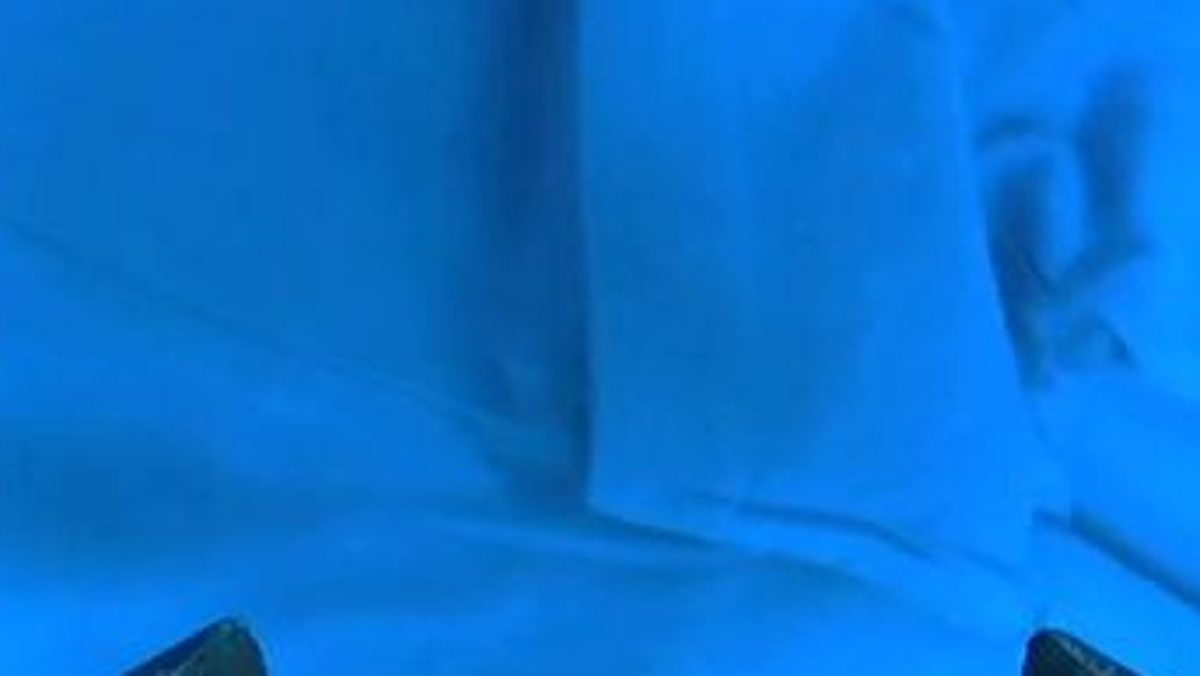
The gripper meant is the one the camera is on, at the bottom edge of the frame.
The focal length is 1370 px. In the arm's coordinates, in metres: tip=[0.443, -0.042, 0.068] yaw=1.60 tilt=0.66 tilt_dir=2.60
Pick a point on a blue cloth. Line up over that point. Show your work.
Blue cloth: at (579, 180)
Going straight down, the gripper lands at: (499, 515)
Offset right in the image ≈ 0.010 m
Offset up in the image ≈ 0.048 m
Image right, in the arm's axes = (cos(yaw), sin(yaw)) = (cos(1.60), sin(1.60)) = (-0.029, 1.000)
Image up, in the arm's axes = (-sin(yaw), cos(yaw)) = (-1.000, -0.029)
Move = offset right × image right + offset up × image up = 0.010 × (-0.029, 1.000) + 0.048 × (-1.000, -0.029) = (-0.048, 0.009) m
New position = tip + move = (0.443, -0.042) + (-0.048, 0.009) = (0.395, -0.033) m
Length of the move = √((-0.048)² + 0.009²) = 0.049 m
Lined up before moving (within 0.02 m)? 0.049 ≥ 0.02, so no
